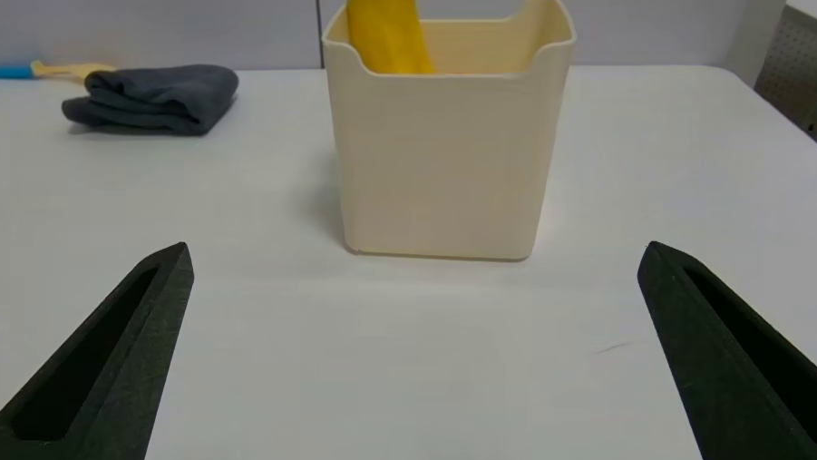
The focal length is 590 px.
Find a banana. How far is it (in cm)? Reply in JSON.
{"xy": [388, 44], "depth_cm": 32.0}
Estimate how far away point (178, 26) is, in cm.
62.7
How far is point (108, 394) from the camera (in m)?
0.08
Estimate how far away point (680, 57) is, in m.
0.59
